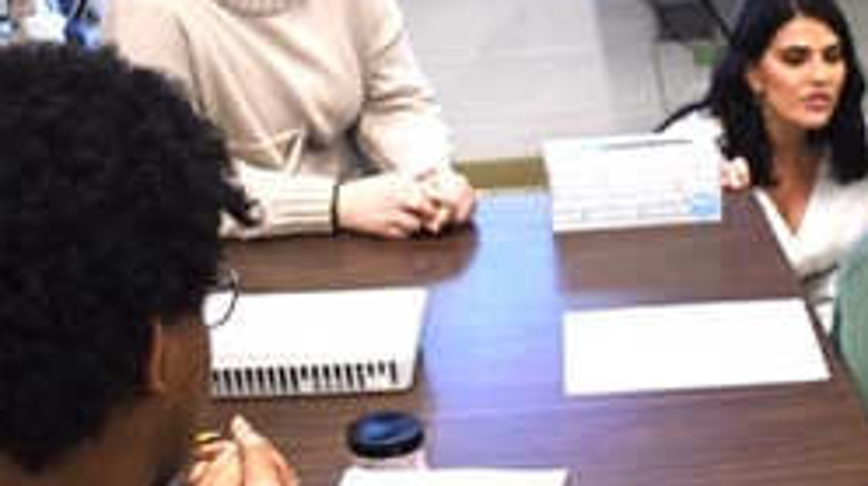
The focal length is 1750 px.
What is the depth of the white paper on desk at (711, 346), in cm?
180.8
